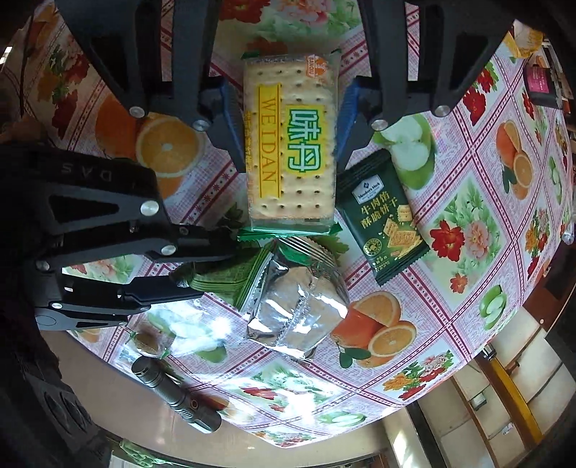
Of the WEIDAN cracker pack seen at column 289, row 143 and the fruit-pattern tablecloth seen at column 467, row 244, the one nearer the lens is the WEIDAN cracker pack.
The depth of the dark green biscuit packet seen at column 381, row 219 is 14.1 cm.
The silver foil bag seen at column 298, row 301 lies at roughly 14.3 cm from the camera.
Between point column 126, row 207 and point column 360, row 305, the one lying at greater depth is point column 360, row 305.
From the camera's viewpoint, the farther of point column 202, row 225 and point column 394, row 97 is point column 202, row 225.
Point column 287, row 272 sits 14.0 cm from the camera.
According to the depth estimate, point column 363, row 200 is 13.4 cm from the camera.
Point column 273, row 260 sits 13.8 cm from the camera.
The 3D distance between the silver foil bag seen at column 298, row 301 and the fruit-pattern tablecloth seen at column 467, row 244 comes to 16.1 cm.
